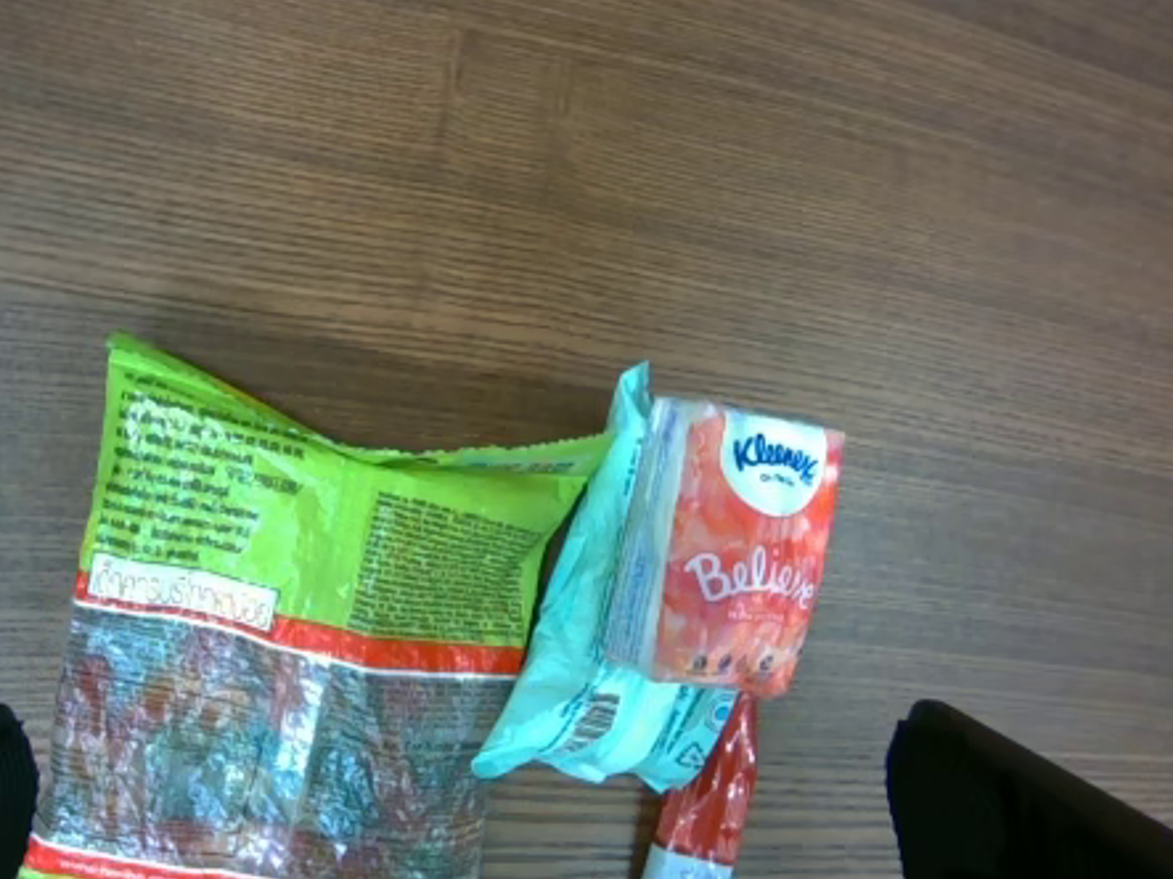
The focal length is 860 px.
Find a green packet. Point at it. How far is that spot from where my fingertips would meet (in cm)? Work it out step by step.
Where the fingertips would meet: pixel (457, 751), depth: about 9.5 cm
Green packet: pixel (308, 575), depth: about 23.1 cm
Ahead = object depth - fingertip depth = 23.1 - 9.5 = 13.6 cm
Right of the fingertips: about -4.1 cm
Down from the fingertips: about 0.1 cm
Straight-line distance = sqrt(ahead^2 + right^2 + down^2) = sqrt(13.6^2 + (-4.1)^2 + 0.1^2) = 14.2 cm
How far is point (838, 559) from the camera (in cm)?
31.0
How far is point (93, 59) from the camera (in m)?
0.237
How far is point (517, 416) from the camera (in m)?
0.275
